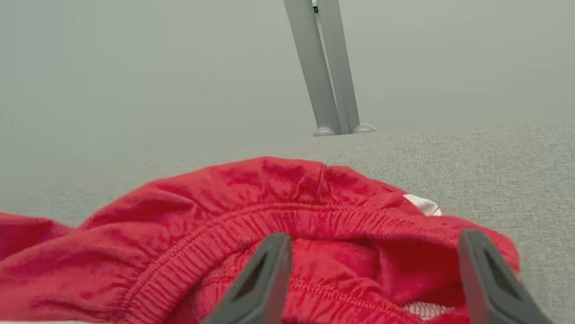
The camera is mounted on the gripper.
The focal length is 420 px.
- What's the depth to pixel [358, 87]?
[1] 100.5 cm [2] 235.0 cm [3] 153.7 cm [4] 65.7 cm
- 4
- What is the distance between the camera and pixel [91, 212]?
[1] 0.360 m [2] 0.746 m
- 1
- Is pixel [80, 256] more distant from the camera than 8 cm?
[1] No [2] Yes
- 2
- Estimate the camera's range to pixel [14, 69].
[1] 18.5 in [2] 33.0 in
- 2
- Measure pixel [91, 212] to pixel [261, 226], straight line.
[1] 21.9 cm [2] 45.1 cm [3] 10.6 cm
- 1
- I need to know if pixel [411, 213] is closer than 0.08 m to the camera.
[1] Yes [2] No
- 2
